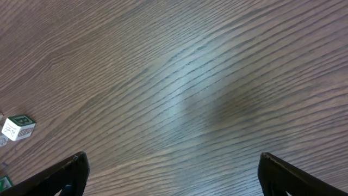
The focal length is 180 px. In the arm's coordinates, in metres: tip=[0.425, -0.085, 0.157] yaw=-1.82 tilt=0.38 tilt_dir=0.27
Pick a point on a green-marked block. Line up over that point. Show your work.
Green-marked block: at (18, 128)
Spot straight below the gripper: (194, 110)
Gap right in the picture ~ -0.291 m
Gap up in the picture ~ -0.038 m
Picture right, in the arm's axes = (cos(yaw), sin(yaw)) = (cos(-1.82), sin(-1.82)) = (-0.247, -0.969)
Picture up, in the arm's axes = (-sin(yaw), cos(yaw)) = (0.969, -0.247)
Move = gap right * picture right + gap up * picture up = -0.291 * (-0.247, -0.969) + (-0.038) * (0.969, -0.247) = (0.035, 0.291) m
Target = tip + move = (0.425, -0.085) + (0.035, 0.291) = (0.460, 0.206) m
Length of the move = sqrt(0.035**2 + 0.291**2) = 0.293 m
Lined up before the move (within 0.02 m)? 0.293 >= 0.02, so no
